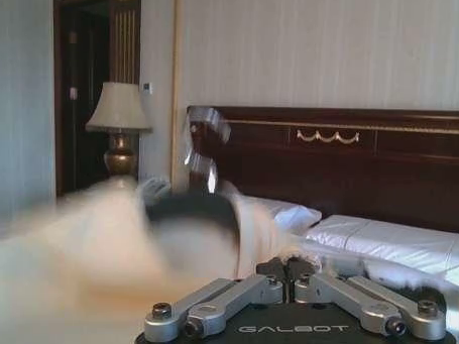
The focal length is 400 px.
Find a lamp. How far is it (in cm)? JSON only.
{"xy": [120, 116], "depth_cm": 258.9}
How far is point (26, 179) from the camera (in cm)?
348.5
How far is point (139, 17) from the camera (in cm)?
286.2
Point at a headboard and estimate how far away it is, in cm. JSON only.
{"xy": [450, 172], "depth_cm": 175.2}
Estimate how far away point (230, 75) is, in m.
2.442
